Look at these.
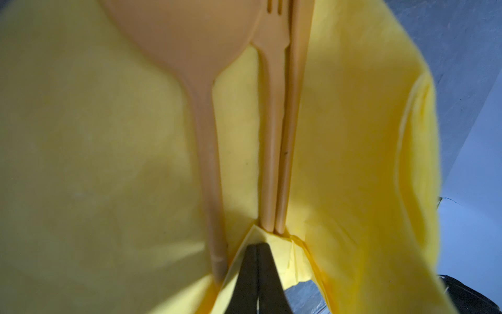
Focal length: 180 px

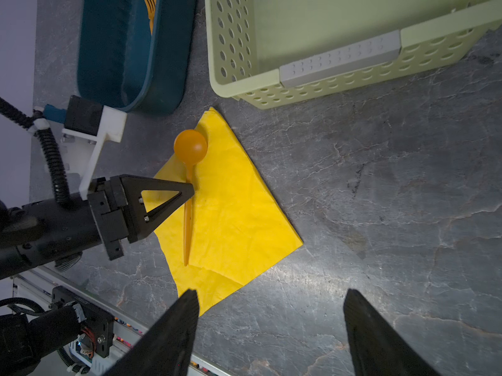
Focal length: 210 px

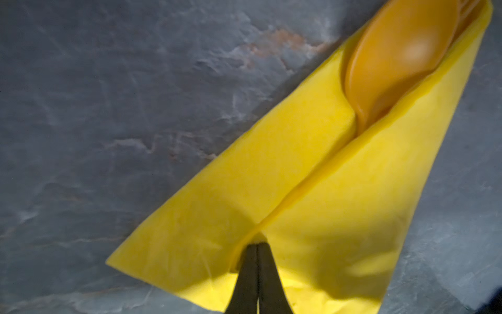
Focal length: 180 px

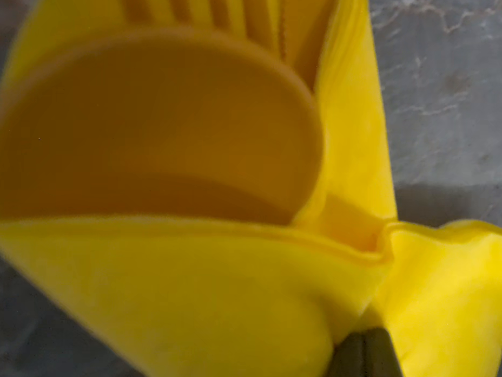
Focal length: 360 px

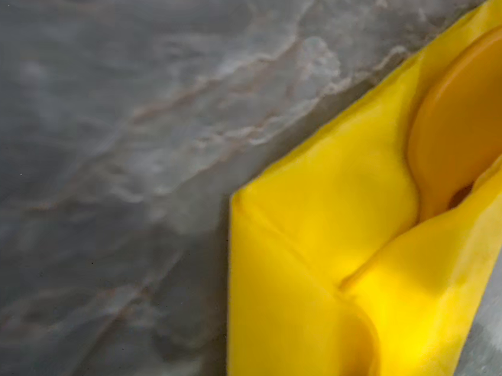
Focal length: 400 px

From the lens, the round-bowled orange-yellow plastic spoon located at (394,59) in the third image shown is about 0.076 meters away.
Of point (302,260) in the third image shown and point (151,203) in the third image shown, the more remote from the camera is point (302,260) in the third image shown.
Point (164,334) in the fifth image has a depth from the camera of 0.074 meters.
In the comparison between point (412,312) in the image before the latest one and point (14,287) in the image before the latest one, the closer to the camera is point (14,287) in the image before the latest one.
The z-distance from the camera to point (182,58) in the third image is 0.061 meters.
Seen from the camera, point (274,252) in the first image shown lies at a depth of 0.102 meters.
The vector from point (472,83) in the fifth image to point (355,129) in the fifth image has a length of 0.030 meters.
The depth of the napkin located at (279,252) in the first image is 0.105 meters.
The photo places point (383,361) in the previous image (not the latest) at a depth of 0.078 meters.
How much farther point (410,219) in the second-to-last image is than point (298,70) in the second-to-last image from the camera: 0.029 meters.
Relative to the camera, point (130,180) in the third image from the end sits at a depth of 0.069 meters.
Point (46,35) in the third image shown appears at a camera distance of 0.050 meters.
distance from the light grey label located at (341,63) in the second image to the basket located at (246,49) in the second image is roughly 0.140 meters
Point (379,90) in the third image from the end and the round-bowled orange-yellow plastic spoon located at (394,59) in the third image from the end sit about 0.012 meters from each other.
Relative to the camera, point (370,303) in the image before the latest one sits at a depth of 0.086 meters.
